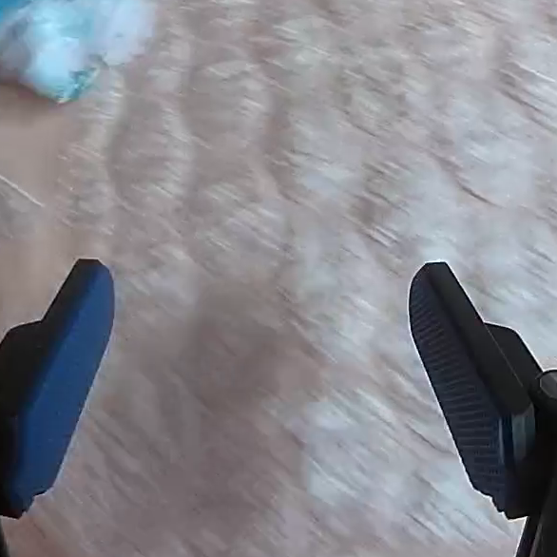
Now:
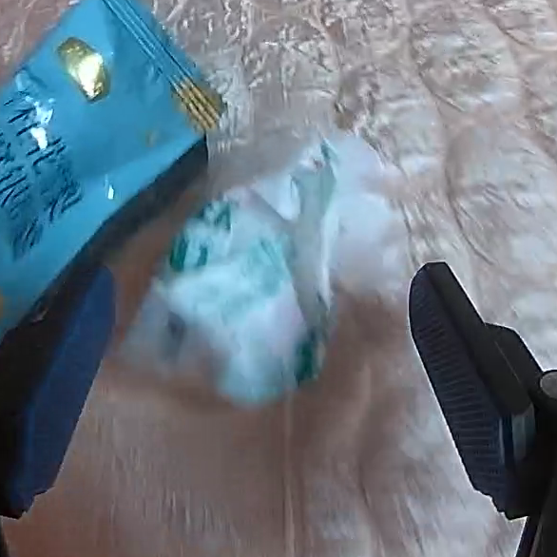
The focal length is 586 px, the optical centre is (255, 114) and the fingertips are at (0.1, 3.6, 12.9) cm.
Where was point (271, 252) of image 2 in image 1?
[76, 25]
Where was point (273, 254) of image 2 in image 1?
[77, 26]
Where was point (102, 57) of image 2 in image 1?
out of view
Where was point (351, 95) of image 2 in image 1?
out of view
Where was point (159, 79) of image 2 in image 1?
out of view
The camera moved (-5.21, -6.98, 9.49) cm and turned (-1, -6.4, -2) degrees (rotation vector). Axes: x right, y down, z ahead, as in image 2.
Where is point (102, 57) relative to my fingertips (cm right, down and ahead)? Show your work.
Same point in image 1: out of view, so can't triangulate
Estimated depth ≈ 17.1 cm
Right of the camera = (x - centre x) × depth / focal length = (102 - 255) × 17.1 / 586 = -4.5 cm
Down from the camera = (y - centre y) × depth / focal length = (57 - 114) × 17.1 / 586 = -1.7 cm
Offset = (right, down, depth) - fingertips = (-4.5, -1.7, 17.1) - (0.1, 3.6, 12.9) = (-4.6, -5.3, 4.2) cm
If I closed now, would that point be between the fingertips? no
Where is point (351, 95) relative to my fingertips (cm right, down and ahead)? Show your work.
Same point in image 1: out of view, so can't triangulate
Estimated depth ≈ 17.1 cm
Right of the camera = (x - centre x) × depth / focal length = (351 - 255) × 17.1 / 586 = 2.8 cm
Down from the camera = (y - centre y) × depth / focal length = (95 - 114) × 17.1 / 586 = -0.6 cm
Offset = (right, down, depth) - fingertips = (2.8, -0.6, 17.1) - (0.1, 3.6, 12.9) = (2.7, -4.2, 4.2) cm
If I closed now, would that point be between the fingertips? no
